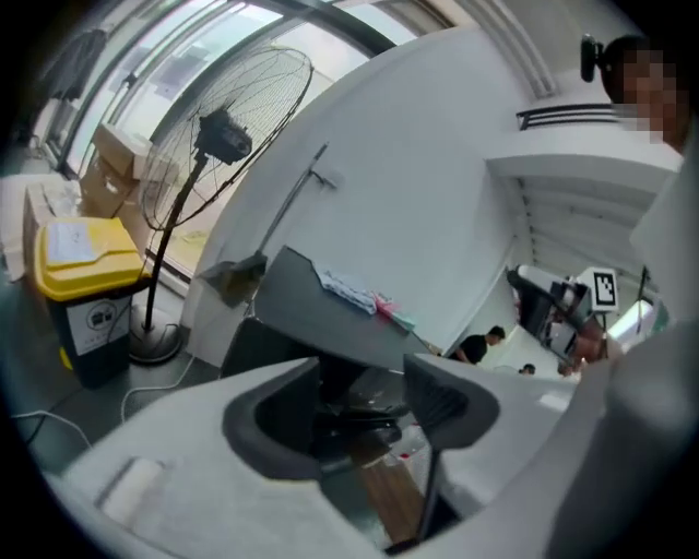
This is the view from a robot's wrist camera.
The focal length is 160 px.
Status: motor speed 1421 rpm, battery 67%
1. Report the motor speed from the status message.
The motor speed is 1421 rpm.
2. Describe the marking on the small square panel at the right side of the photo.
It has a blocky black-and-white square pattern, like a fiducial marker.
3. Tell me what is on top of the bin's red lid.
The bin's lid is yellow, not red, and a pale sheet or label is on top of it.
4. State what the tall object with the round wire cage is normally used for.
Blowing air to cool people
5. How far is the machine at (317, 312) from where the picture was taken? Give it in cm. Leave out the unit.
27.1
